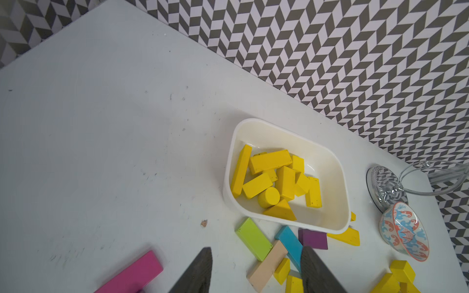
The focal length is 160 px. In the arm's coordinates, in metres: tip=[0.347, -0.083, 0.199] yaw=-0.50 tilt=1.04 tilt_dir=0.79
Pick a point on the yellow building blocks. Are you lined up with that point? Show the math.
Yellow building blocks: at (269, 162)
Going straight down, the gripper lands at: (195, 251)
Error right in the image ≈ 0.115 m
Error up in the image ≈ 0.144 m
Image right, in the arm's axes = (cos(yaw), sin(yaw)) = (cos(-0.50), sin(-0.50)) = (0.878, -0.479)
Image up, in the arm's axes = (-sin(yaw), cos(yaw)) = (0.479, 0.878)
Move = error right × image right + error up × image up = 0.115 × (0.878, -0.479) + 0.144 × (0.479, 0.878) = (0.170, 0.071) m
Target = tip + move = (0.347, -0.083) + (0.170, 0.071) = (0.517, -0.012) m
Length of the move = √(0.170² + 0.071²) = 0.184 m
Lined up (within 0.02 m)? 0.184 ≥ 0.02, so no
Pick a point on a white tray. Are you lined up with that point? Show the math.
White tray: at (330, 200)
Going straight down, the gripper lands at: (195, 251)
Error right in the image ≈ 0.266 m
Error up in the image ≈ 0.092 m
Image right, in the arm's axes = (cos(yaw), sin(yaw)) = (cos(-0.50), sin(-0.50)) = (0.878, -0.479)
Image up, in the arm's axes = (-sin(yaw), cos(yaw)) = (0.479, 0.878)
Move = error right × image right + error up × image up = 0.266 × (0.878, -0.479) + 0.092 × (0.479, 0.878) = (0.278, -0.047) m
Target = tip + move = (0.347, -0.083) + (0.278, -0.047) = (0.625, -0.130) m
Length of the move = √(0.278² + (-0.047)²) = 0.282 m
Lined up (within 0.02 m)? 0.282 ≥ 0.02, so no
